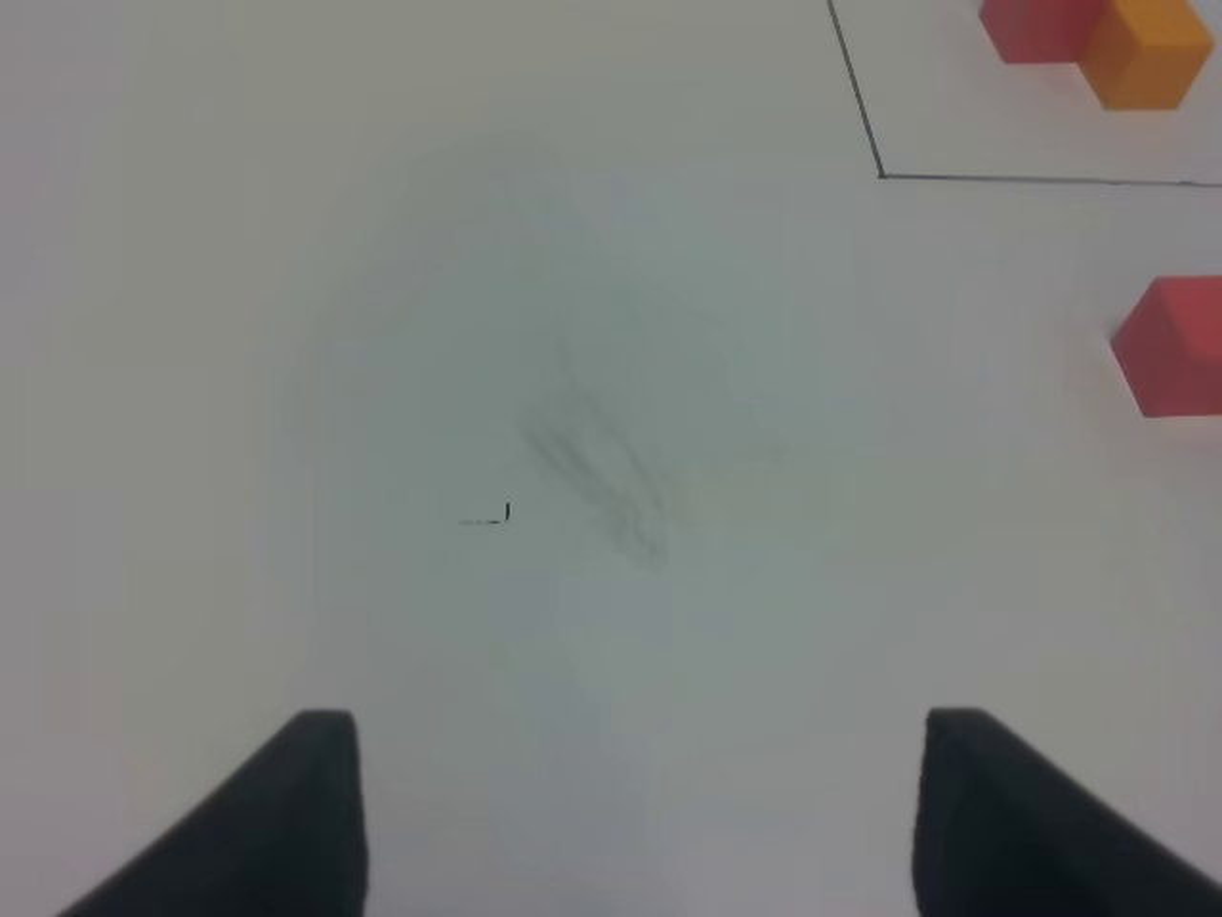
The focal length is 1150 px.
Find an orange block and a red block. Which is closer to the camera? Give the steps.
Orange block: pixel (1148, 48), depth ≈ 57.3 cm
Red block: pixel (1169, 342), depth ≈ 46.3 cm
Compare the depths: 46.3 < 57.3
Closer to the camera: red block
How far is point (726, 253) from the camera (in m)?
0.52
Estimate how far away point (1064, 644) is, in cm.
41.2
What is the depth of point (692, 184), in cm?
54.1
